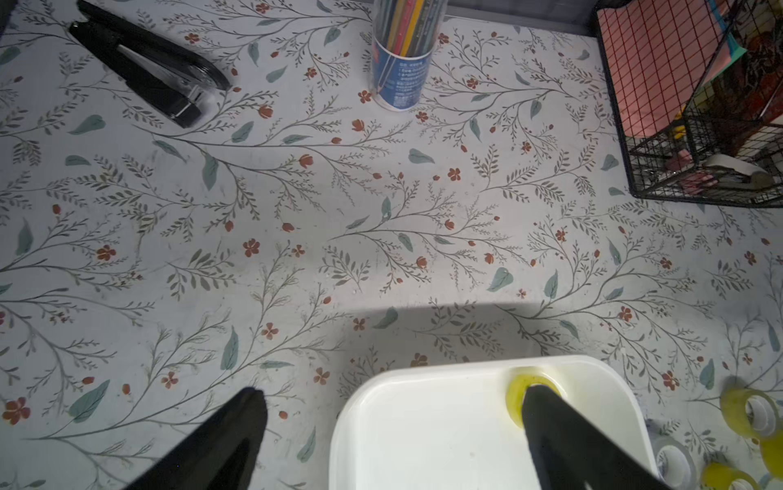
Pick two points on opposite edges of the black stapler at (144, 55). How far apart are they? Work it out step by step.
Physical size ≈ 5.5 cm
Endpoints: (126, 83), (158, 36)
Size in pixels = sqrt((158 - 126)^2 + (83 - 36)^2) = 57 px
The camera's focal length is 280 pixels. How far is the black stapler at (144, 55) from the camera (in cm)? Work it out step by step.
Depth = focal length * physical size / size in pixels = 280 * 5.5 / 57 = 27.0 cm
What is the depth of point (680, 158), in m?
0.34
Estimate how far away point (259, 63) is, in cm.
33.2
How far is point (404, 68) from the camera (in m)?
0.28
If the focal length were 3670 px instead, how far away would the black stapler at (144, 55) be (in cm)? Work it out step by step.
Depth = focal length * physical size / size in pixels = 3670 * 5.5 / 57 = 354.1 cm
